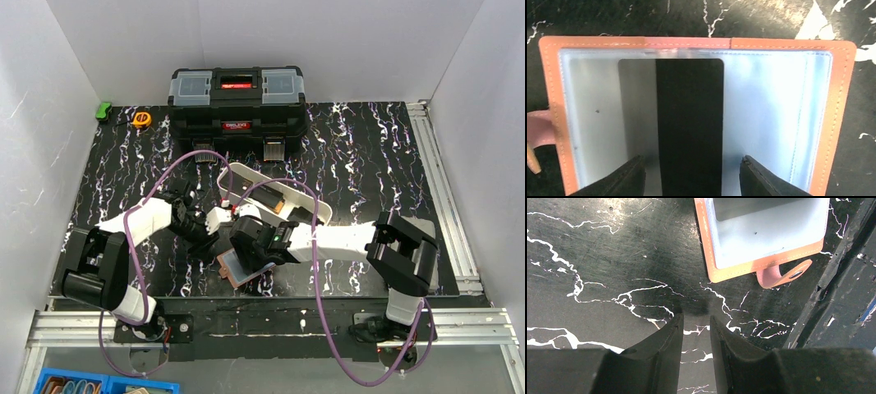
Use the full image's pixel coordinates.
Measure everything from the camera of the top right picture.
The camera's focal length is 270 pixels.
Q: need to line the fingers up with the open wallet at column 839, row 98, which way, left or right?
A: Right, as far as I can tell.
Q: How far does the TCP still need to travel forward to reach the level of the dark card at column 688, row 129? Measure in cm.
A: Still 1.4 cm.
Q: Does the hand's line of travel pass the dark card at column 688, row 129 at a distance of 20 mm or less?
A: Yes.
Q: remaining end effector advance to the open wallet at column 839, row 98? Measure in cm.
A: Approx. 1.8 cm.
